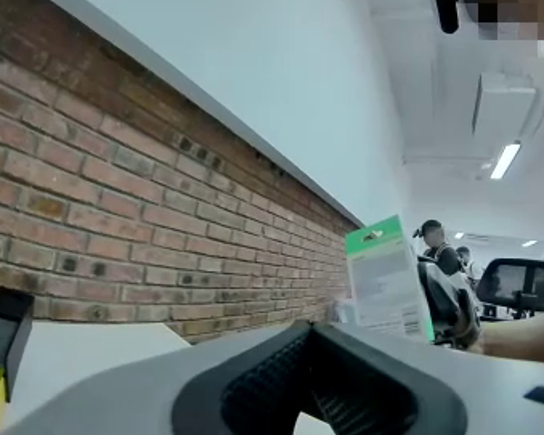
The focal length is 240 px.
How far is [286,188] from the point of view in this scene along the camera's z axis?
1.266 metres

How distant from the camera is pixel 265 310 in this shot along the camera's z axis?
1.234 m

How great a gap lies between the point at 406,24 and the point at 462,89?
117.9cm

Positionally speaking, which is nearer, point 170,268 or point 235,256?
point 170,268

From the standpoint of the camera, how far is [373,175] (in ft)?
6.463

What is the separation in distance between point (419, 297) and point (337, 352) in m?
0.145

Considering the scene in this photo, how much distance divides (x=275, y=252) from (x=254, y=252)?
0.158 metres

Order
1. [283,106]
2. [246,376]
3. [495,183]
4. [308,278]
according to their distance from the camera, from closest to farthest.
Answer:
[246,376], [283,106], [308,278], [495,183]

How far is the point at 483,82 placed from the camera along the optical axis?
192.2cm

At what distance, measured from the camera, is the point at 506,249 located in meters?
3.161

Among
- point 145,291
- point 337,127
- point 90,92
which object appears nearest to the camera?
point 90,92

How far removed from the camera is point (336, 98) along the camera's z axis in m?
1.251

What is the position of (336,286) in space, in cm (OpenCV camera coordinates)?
(53.8, 59.6, 199.4)

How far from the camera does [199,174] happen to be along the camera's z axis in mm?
842

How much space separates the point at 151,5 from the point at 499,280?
1.482 m

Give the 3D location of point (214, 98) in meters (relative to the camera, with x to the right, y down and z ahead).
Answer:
(-0.171, -0.337, 0.653)

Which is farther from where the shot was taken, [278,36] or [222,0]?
[278,36]

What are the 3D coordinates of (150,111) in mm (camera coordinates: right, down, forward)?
(-367, -307, 660)

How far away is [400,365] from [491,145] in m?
4.450

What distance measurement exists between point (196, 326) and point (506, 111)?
12.579 ft

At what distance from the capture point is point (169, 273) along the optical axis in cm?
79.5

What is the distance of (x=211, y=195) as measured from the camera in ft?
2.930

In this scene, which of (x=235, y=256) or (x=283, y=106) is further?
(x=235, y=256)
